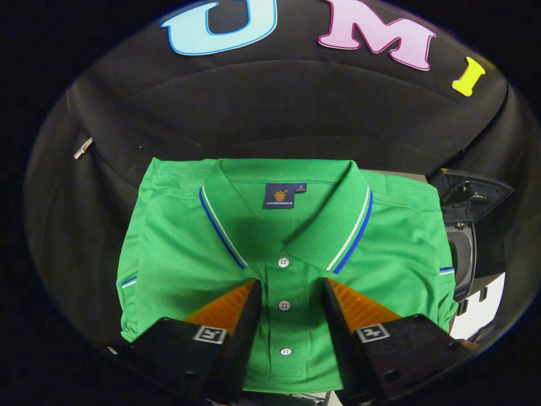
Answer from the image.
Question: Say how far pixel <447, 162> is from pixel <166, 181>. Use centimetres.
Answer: 126.6 centimetres

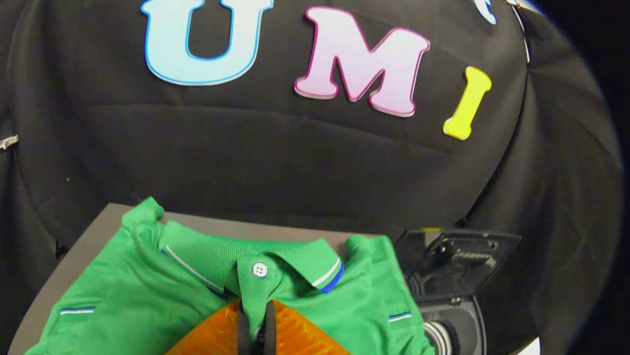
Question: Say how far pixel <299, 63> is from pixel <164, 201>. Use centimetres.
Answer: 62.6 centimetres

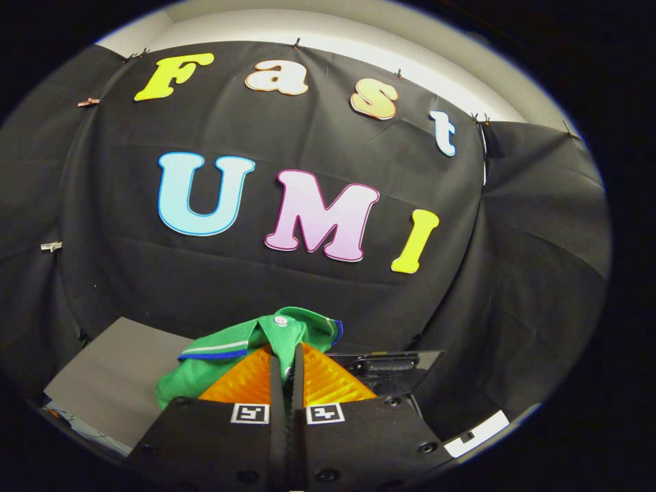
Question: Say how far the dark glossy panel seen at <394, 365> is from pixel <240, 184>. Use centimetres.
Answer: 73.2 centimetres

